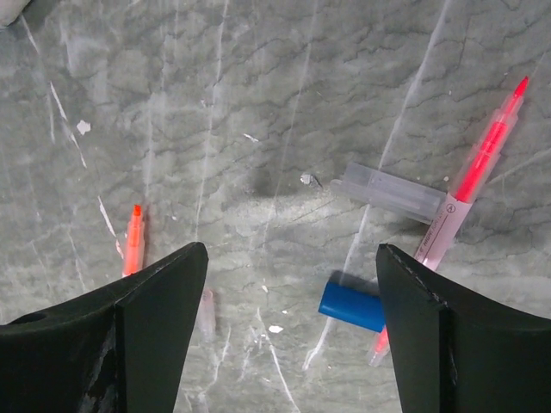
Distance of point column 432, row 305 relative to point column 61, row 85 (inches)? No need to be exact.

Looks like 7 inches.

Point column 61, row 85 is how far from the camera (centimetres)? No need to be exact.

Somewhere near 18 centimetres.

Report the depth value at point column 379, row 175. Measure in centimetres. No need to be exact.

15 centimetres.

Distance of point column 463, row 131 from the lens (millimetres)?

130 millimetres, roughly.

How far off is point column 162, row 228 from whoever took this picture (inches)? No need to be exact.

The camera is 8 inches from point column 162, row 228.

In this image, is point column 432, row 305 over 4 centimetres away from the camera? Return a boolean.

True

